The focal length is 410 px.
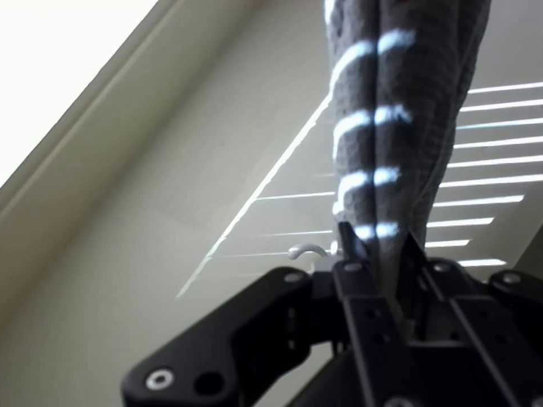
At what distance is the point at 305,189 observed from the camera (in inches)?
14.27

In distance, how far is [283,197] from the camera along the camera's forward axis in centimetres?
36.5

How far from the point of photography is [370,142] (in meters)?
0.137

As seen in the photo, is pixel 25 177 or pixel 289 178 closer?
pixel 25 177

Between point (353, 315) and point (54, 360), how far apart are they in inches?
14.35

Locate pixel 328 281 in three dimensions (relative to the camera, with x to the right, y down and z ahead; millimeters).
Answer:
(18, 24, 127)

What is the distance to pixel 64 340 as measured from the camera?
375mm

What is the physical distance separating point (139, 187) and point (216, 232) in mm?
86

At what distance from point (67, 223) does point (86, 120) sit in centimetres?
10.1

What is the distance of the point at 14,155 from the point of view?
30.6 cm

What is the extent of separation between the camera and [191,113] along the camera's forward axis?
0.396 m

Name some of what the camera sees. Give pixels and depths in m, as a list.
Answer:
- grey textured cloth (399, 112): 0.129 m
- light striped panel (281, 215): 0.362 m
- pale curved hook (307, 248): 0.349 m

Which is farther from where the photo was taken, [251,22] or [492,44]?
[251,22]

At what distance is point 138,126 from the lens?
375 mm

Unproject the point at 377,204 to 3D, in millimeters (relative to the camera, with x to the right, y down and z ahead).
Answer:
(37, 1, 143)

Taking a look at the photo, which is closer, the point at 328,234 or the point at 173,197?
the point at 328,234

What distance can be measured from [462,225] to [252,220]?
0.176 meters

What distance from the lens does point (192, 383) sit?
3.29 inches
